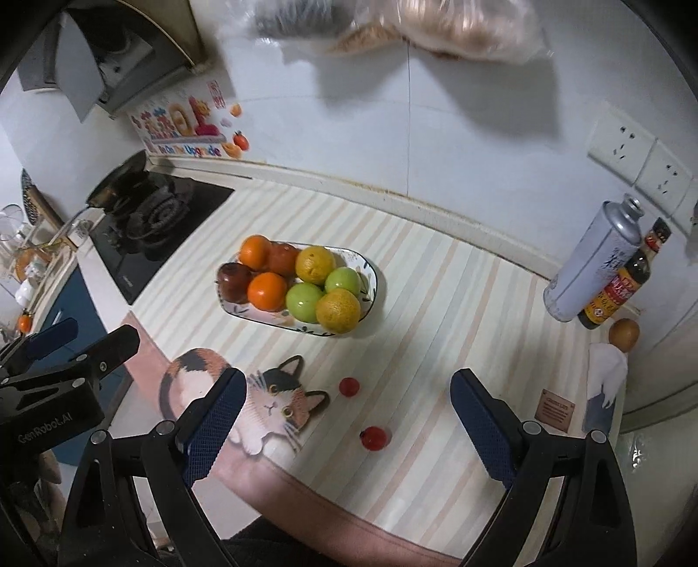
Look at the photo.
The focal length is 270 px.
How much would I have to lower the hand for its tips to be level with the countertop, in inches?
9.5 inches.
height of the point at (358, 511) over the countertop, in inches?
0.0 inches.
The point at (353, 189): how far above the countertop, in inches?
1.4 inches.
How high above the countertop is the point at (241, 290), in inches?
1.8 inches.
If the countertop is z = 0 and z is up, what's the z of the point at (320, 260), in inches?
2.5 inches.
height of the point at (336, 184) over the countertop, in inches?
1.5 inches.
